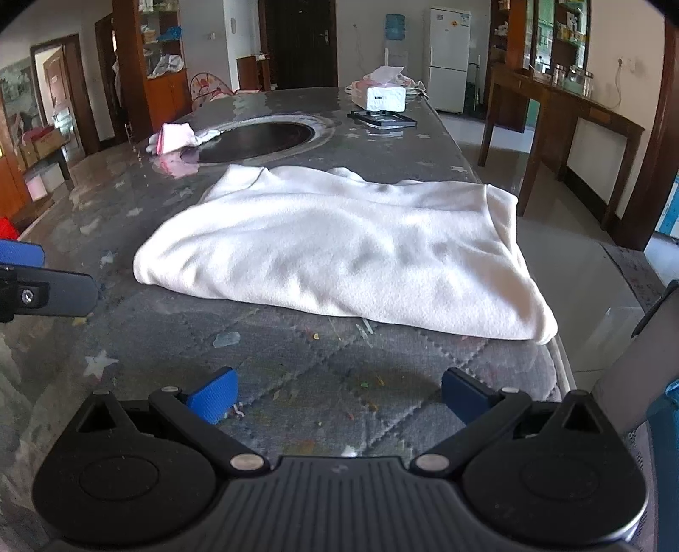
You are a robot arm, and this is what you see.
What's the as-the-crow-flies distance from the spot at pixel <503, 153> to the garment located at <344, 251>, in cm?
Roughly 295 cm.
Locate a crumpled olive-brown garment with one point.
Not visible.
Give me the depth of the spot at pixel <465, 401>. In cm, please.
Roughly 11 cm.
